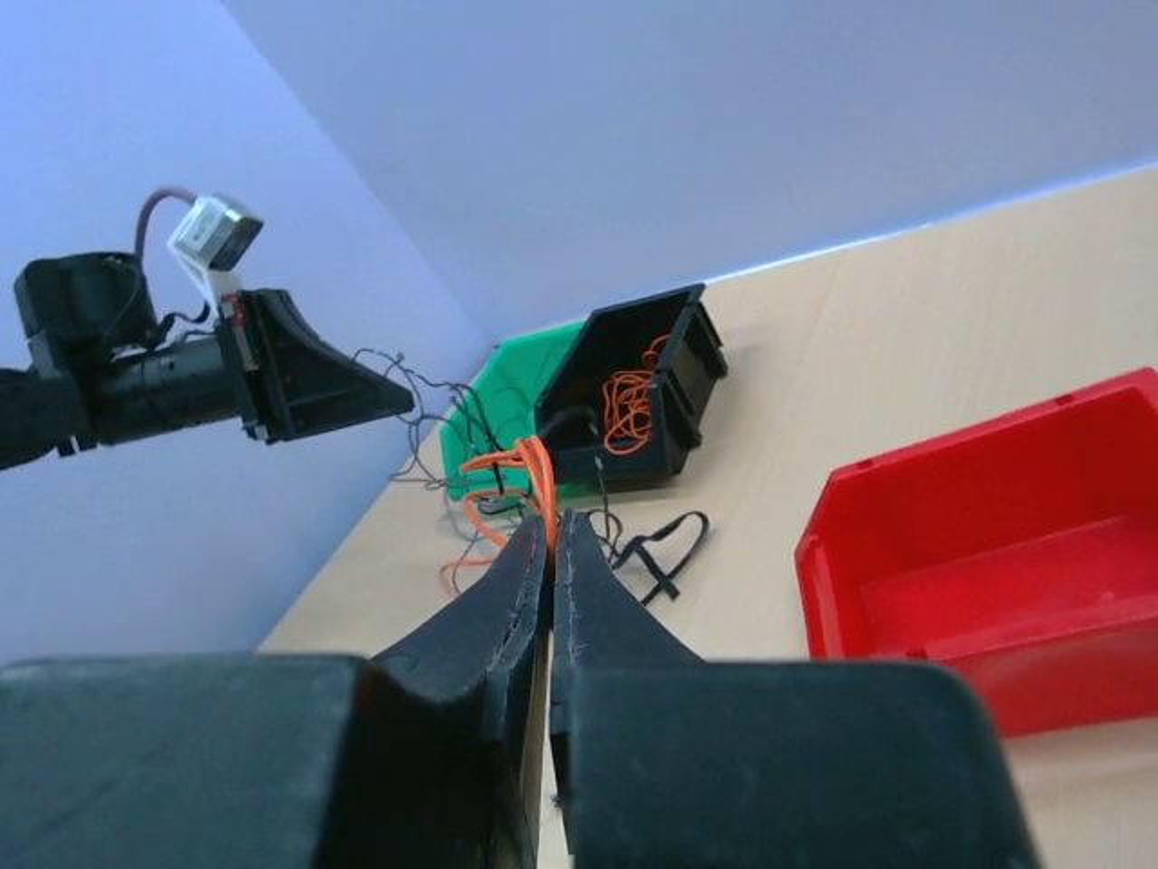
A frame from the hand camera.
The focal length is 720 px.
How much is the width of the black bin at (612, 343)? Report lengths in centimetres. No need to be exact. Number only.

17

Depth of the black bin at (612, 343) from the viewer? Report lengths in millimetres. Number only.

678

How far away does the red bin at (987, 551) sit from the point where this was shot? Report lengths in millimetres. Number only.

364

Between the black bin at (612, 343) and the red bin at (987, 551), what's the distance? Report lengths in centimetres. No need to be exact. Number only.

39

